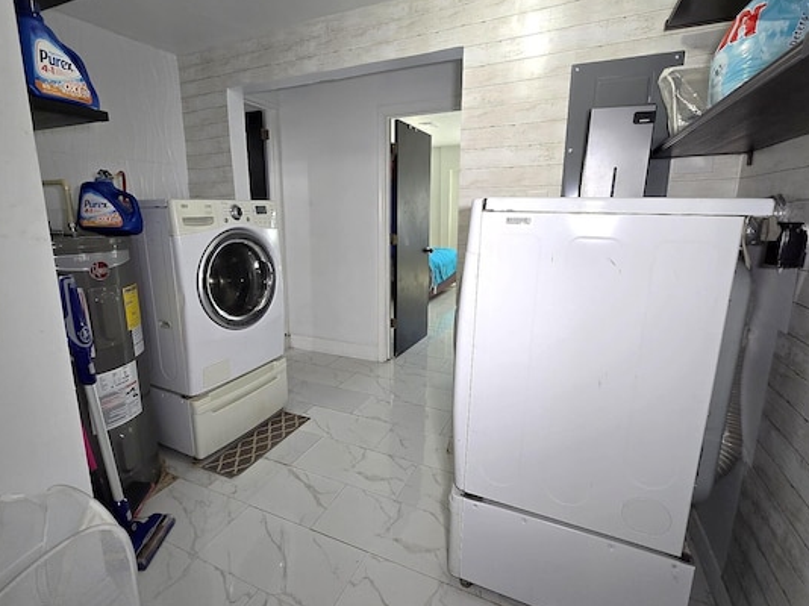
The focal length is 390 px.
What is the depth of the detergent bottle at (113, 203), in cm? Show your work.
Edge pixels: (76, 218), (143, 218)
Real size ~ 28.9 cm
Apparent size = 143 - 76 = 67 px
Distance = focal length * real size / apparent size = 390 * 28.9 / 67 = 168.2 cm
